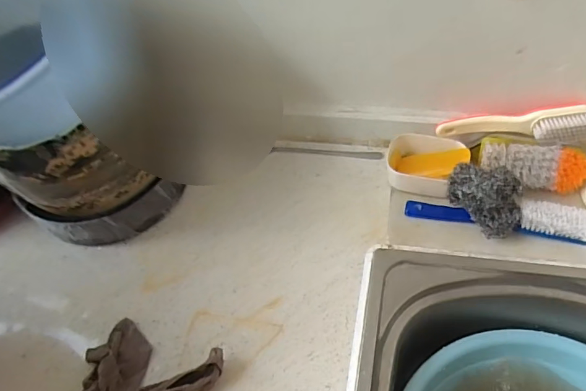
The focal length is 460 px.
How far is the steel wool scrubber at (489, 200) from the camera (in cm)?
56.8
